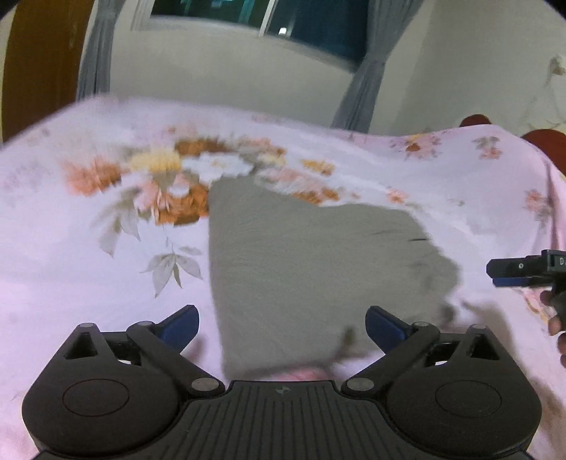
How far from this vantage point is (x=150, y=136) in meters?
0.495

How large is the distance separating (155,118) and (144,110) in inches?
4.41

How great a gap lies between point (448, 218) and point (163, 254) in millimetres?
654

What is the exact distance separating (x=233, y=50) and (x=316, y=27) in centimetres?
60.5

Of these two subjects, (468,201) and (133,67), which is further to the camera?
(133,67)

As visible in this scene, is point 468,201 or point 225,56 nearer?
point 468,201

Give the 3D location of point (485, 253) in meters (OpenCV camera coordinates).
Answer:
(0.495, 0.022, 0.513)

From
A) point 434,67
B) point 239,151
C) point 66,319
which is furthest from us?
point 434,67

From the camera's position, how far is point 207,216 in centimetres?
31.7

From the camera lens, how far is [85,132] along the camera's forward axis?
43.7cm

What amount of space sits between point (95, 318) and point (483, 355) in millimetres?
244

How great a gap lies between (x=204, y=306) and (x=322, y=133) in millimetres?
903

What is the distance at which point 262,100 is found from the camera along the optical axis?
5.218ft

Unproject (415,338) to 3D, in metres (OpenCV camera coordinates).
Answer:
(0.049, 0.035, 0.086)

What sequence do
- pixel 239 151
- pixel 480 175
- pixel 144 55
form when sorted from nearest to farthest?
pixel 239 151, pixel 480 175, pixel 144 55

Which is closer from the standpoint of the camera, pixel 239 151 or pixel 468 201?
pixel 239 151

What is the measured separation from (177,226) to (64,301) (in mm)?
156

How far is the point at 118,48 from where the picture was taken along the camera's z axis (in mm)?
1078

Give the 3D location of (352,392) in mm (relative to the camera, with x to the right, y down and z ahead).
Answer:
(18, 38, 59)

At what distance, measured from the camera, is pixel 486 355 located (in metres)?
0.066

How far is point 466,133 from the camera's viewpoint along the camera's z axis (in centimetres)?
71.1

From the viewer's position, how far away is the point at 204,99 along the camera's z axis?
1481 millimetres

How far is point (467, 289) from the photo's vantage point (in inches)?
14.31
